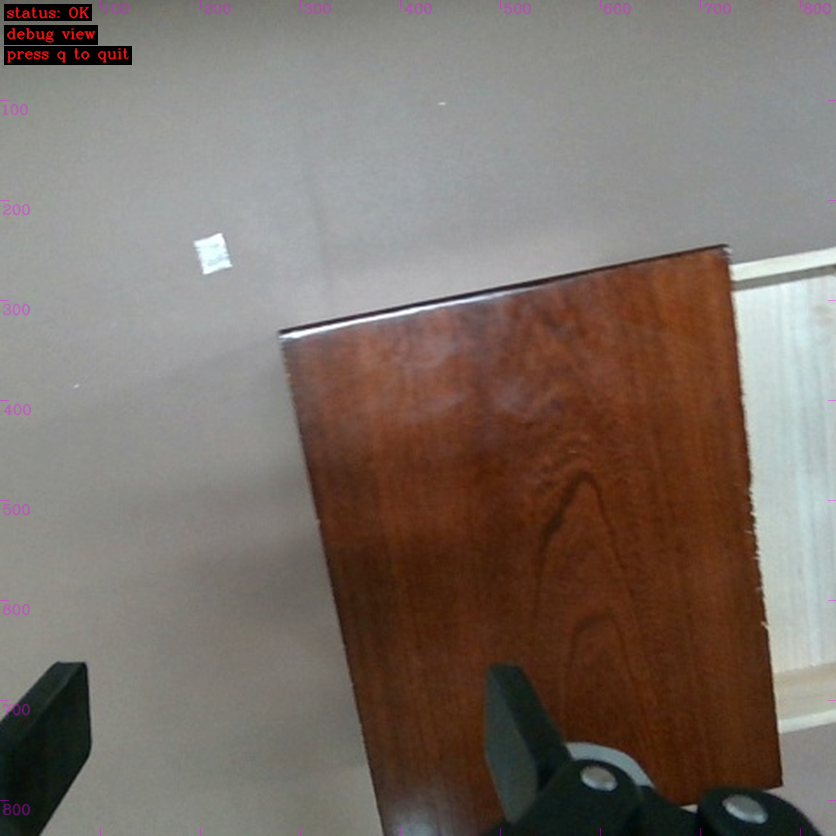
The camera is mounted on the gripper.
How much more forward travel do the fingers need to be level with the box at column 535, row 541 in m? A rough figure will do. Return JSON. {"value_m": 0.23}
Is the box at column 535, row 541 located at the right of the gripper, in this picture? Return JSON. {"value": true}
